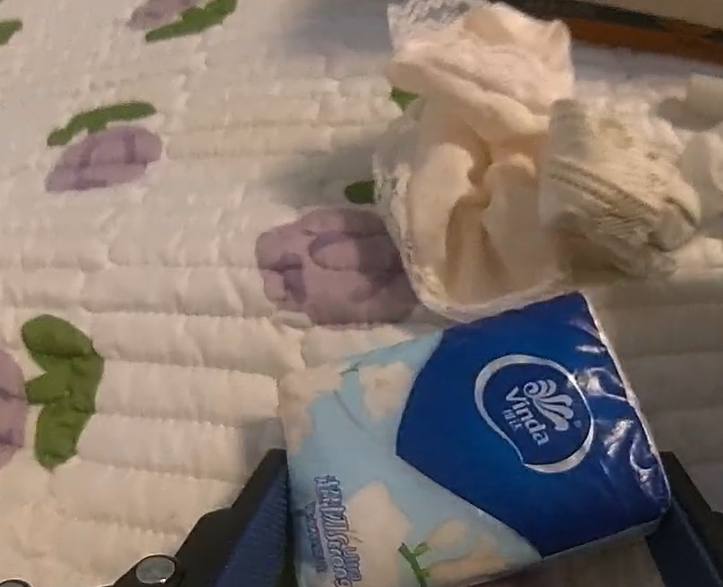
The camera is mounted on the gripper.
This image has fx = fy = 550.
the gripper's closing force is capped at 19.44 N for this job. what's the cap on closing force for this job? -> 19.44 N
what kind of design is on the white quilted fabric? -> it has purple flower-like shapes with green leaves on it.
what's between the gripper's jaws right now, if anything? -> a vinda tissue pack
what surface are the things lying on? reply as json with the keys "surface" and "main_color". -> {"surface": "quilted fabric", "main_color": "white"}
distance from camera to the blue tissue pack seen at <474, 455>, in centimeters? -> 9 centimetres
